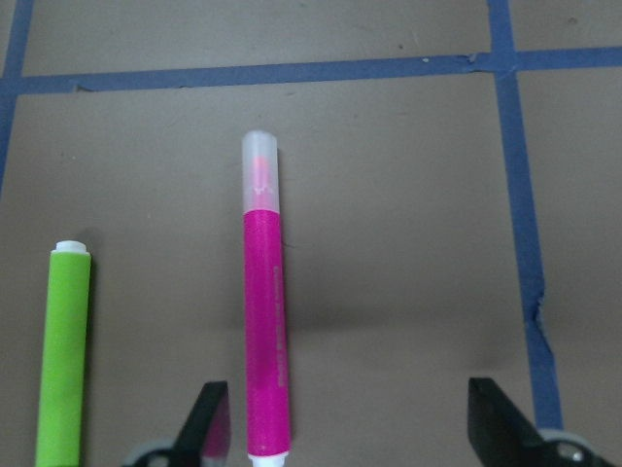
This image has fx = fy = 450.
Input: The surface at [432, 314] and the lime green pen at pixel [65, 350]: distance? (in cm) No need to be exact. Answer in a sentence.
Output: From the surface at [432, 314] to the lime green pen at pixel [65, 350] it is 15 cm.
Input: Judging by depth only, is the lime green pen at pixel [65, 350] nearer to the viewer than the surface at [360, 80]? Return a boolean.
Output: true
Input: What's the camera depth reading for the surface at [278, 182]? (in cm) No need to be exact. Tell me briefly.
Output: The surface at [278, 182] is at a depth of 20 cm.
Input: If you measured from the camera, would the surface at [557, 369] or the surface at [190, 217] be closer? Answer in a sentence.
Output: Of the surface at [557, 369] and the surface at [190, 217], the camera is closer to the surface at [557, 369].
